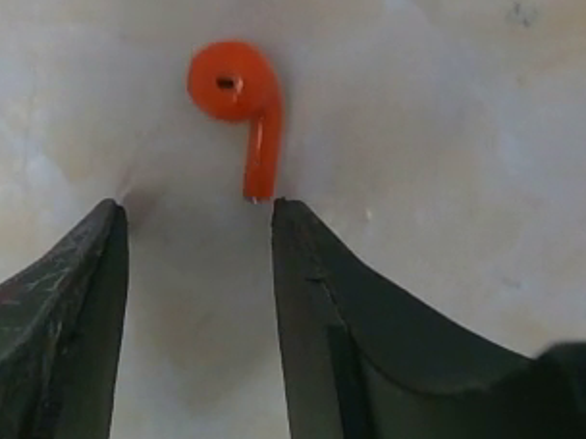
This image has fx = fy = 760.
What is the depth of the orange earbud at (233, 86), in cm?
15.0
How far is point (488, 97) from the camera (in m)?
0.154
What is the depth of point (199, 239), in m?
0.154
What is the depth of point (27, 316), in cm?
8.7
